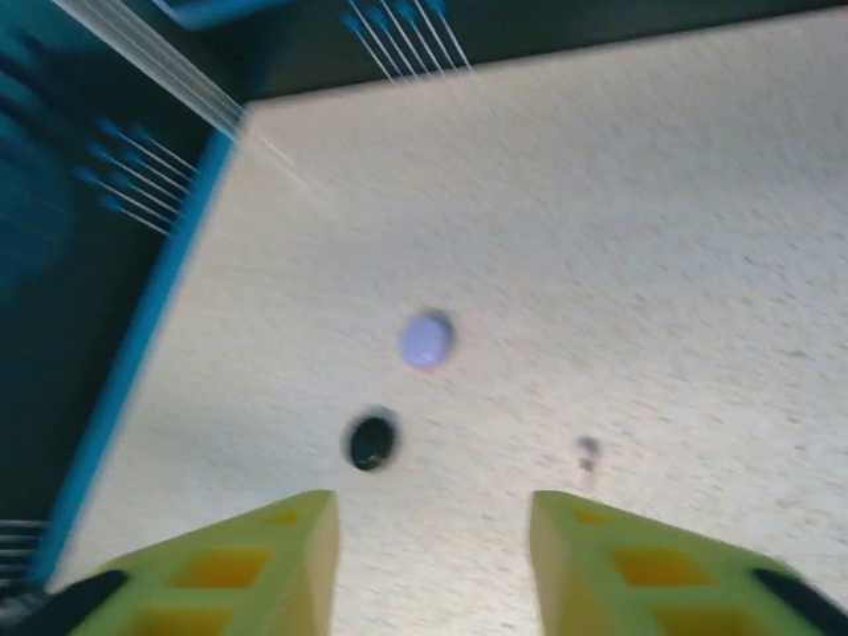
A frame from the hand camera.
> In camera terms, the target is the round lavender case seen at (427, 339): what left/right, up/down and forward/back move should the round black case seen at (372, 441) make to get there? No need to be exact.
right: 2 in, up: 3 in, forward: 0 in
> Is the width of the round lavender case seen at (427, 339) larger than 3 in?
no
